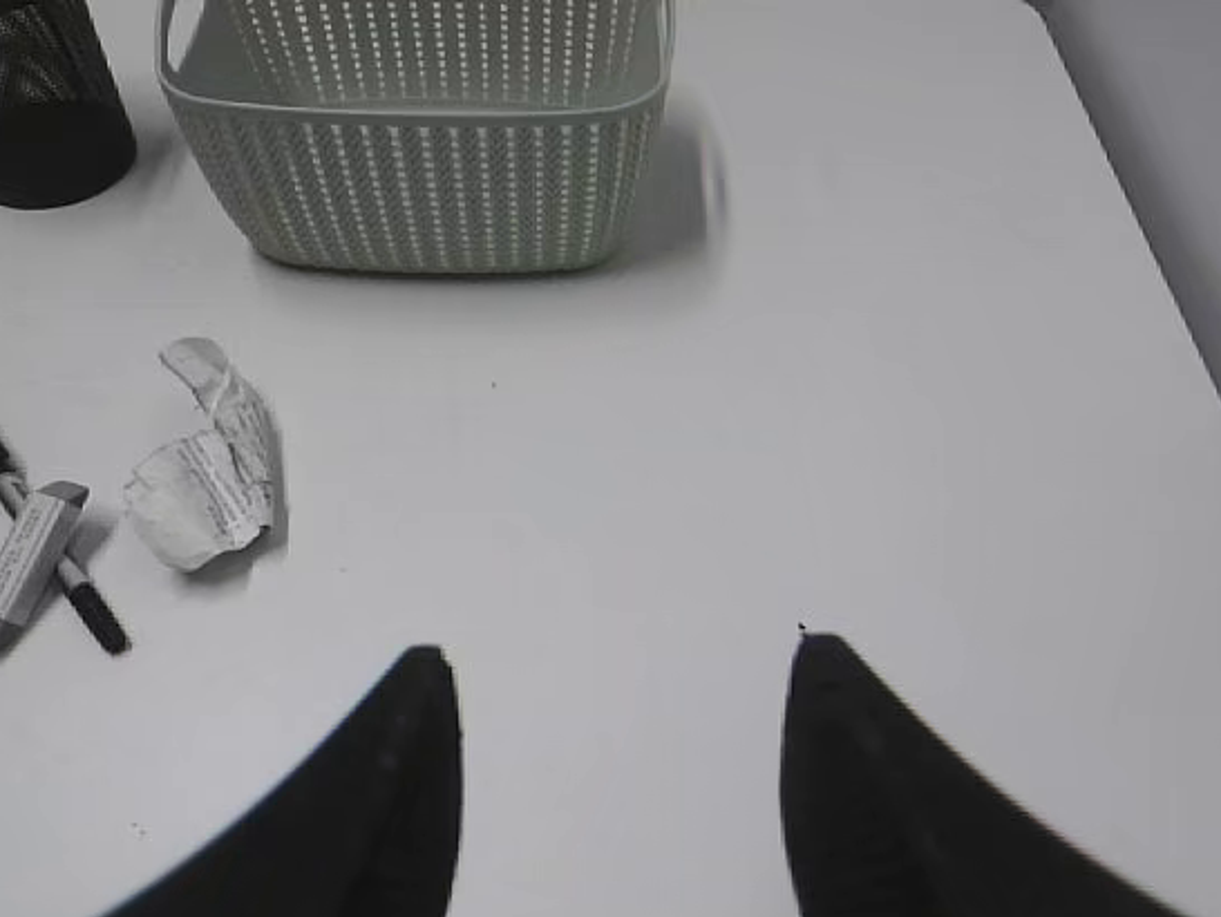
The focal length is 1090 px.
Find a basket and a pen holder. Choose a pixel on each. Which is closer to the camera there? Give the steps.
Basket: pixel (374, 135), depth ≈ 41.6 cm
Pen holder: pixel (21, 90), depth ≈ 46.9 cm
Compare the depths: 41.6 < 46.9
Answer: basket
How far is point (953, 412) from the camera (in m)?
0.45
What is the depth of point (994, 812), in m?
0.08
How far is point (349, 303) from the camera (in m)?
0.47
